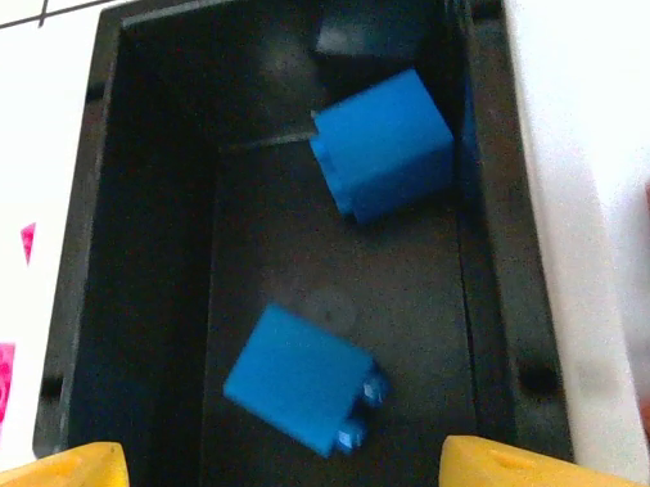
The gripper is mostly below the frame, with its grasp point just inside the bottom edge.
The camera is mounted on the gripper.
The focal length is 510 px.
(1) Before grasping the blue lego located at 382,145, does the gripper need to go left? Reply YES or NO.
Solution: NO
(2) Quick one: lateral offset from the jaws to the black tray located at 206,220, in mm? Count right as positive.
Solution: -29
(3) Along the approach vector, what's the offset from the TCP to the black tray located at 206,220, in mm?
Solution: 131
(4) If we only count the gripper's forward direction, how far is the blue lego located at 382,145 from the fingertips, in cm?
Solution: 10.4
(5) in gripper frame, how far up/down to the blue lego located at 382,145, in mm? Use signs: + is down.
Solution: -37
